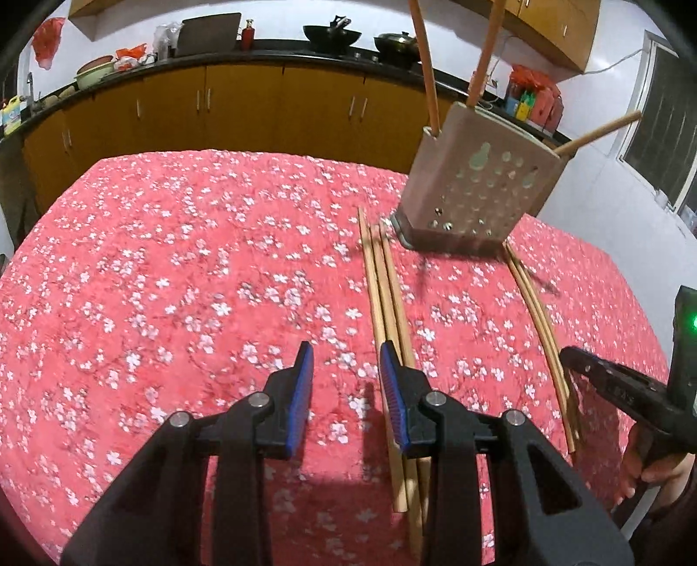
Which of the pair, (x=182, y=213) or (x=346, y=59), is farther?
(x=346, y=59)

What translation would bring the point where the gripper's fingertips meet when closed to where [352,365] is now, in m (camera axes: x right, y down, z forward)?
(0.003, 0.016, 0.034)

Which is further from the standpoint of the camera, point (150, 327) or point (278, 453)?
point (150, 327)

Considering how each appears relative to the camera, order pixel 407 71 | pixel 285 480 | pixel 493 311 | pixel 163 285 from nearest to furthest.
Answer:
1. pixel 285 480
2. pixel 163 285
3. pixel 493 311
4. pixel 407 71

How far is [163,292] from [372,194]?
0.246 m

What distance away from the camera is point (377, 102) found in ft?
3.548

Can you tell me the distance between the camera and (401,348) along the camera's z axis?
17.6cm

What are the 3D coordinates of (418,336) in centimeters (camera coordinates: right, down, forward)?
(5.2, 3.9, 18.9)

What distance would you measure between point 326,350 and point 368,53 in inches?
61.45

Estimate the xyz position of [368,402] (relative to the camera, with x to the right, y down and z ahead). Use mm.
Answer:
(13, 71, 149)

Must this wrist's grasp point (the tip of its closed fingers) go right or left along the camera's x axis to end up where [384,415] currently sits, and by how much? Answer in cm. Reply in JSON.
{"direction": "right", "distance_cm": 2.3}

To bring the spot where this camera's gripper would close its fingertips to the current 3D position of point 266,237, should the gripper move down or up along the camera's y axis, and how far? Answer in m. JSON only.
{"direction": "up", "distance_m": 0.075}

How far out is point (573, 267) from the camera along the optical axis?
0.348 m

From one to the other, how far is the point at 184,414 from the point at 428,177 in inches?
8.95

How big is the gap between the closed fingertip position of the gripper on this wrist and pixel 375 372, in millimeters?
44

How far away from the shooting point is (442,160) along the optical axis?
18.6 centimetres

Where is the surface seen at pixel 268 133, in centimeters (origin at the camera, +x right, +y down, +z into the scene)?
(-39.8, -75.4, 115.2)

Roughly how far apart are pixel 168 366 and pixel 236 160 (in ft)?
0.903

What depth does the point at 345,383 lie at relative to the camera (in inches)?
6.09

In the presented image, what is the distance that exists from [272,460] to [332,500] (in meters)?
0.039

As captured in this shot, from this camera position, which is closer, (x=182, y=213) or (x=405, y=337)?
(x=405, y=337)

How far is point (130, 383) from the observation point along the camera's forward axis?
4.56 inches

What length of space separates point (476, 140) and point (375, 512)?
0.255 m

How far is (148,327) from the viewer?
143 mm

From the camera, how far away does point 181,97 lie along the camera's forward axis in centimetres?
88.4

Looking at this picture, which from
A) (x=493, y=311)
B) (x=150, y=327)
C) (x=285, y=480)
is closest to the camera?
(x=285, y=480)

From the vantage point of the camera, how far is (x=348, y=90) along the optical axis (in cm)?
102.6
